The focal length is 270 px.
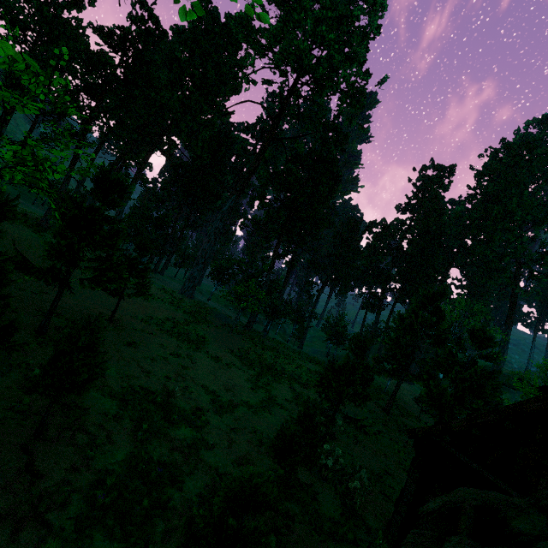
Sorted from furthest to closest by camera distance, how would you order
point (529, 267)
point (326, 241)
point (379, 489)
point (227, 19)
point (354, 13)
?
point (326, 241) > point (529, 267) > point (227, 19) > point (354, 13) > point (379, 489)

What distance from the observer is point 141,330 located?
19.8 metres

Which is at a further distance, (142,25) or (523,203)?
(523,203)

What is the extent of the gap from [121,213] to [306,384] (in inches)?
1200

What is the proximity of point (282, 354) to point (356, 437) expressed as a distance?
11257 mm

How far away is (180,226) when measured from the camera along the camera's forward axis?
61469mm

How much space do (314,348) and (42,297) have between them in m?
41.2

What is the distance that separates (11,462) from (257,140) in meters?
57.9

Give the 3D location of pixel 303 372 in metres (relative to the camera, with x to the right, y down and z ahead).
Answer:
(2.68, 8.97, 24.86)

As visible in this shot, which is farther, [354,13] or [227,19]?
[227,19]

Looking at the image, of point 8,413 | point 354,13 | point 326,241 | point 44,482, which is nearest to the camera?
point 44,482

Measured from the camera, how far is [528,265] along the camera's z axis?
40.8m

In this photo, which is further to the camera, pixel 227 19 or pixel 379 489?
pixel 227 19

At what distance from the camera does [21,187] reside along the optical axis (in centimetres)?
4862

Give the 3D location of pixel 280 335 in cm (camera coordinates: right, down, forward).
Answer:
(126, 1197, 5359)

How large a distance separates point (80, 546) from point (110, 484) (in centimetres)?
131

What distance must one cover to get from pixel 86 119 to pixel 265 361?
95.9 ft

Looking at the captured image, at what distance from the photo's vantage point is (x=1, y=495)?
5.94 metres

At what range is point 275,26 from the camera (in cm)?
2973

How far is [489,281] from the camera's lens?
137 feet

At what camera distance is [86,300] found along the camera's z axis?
69.2 ft

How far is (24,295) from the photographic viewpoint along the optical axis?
1698 centimetres

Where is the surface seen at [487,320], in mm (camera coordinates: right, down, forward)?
(40690, 8888, 52188)
